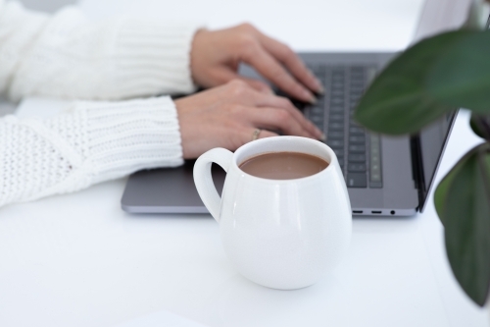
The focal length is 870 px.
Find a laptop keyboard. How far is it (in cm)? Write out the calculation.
Pixel: (343, 125)
Endpoints: (330, 66), (365, 188)
Span in pixels = sqrt((365 - 330)^2 + (188 - 66)^2) = 127 px
Real span ≈ 14.1 cm
Depth = focal length * real span / span in pixels = 870 * 14.1 / 127 = 96.6 cm
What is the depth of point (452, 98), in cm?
52.1
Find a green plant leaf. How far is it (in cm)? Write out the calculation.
Pixel: (406, 89)
Endpoints: (374, 130), (458, 30)
Span in pixels = sqrt((458 - 374)^2 + (130 - 30)^2) = 131 px
Real span ≈ 8.1 cm
Depth = focal length * real span / span in pixels = 870 * 8.1 / 131 = 53.8 cm
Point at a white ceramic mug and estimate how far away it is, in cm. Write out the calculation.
Pixel: (278, 213)
Endpoints: (204, 154), (337, 262)
Span in pixels = sqrt((337 - 204)^2 + (262 - 154)^2) = 171 px
Real span ≈ 13.8 cm
Depth = focal length * real span / span in pixels = 870 * 13.8 / 171 = 70.2 cm
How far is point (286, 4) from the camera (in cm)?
138.8
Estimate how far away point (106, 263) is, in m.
0.786
